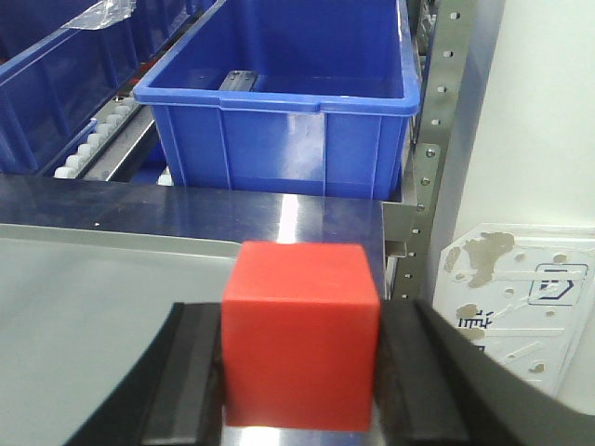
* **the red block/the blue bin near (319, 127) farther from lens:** blue bin
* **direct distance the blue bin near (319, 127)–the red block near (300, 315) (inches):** 18.8
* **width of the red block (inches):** 1.3
